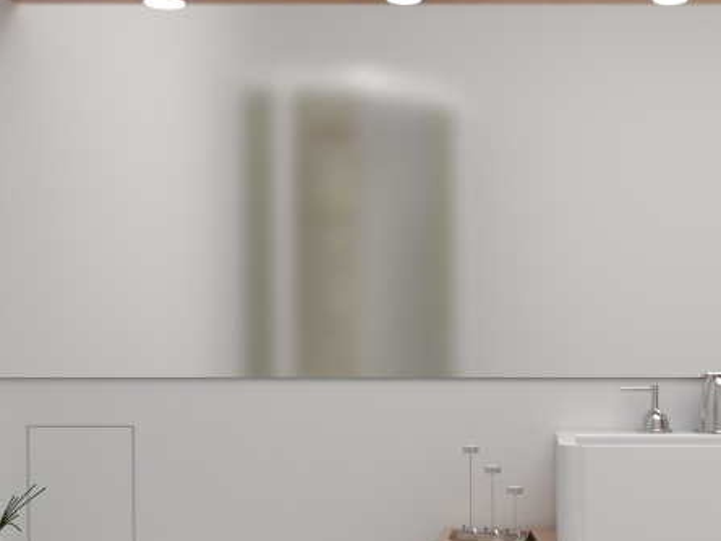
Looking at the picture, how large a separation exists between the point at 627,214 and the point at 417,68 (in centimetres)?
56

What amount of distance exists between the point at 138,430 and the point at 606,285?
1.09 m

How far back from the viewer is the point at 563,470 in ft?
8.58

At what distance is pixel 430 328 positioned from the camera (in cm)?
318

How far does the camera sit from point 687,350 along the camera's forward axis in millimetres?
3106

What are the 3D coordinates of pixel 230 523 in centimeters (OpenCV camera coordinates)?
(-29, 56, 322)

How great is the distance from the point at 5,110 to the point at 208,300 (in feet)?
1.99

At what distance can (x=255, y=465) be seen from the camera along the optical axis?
3.22 meters

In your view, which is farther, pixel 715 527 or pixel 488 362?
pixel 488 362

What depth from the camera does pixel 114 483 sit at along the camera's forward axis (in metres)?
3.25

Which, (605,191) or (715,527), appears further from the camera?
(605,191)

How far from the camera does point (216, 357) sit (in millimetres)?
3235

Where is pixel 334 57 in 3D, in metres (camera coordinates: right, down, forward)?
(-0.05, -0.46, 3.24)

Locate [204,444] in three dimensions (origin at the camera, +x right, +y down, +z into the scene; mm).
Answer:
(-342, 388, 3234)

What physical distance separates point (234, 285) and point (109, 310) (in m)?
0.28

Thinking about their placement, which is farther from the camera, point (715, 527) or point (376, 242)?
point (376, 242)

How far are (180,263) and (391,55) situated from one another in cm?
65

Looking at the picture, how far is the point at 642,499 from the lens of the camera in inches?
101

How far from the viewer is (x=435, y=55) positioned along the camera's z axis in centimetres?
322

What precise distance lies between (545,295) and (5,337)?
1.19 meters

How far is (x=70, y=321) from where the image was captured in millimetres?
3279
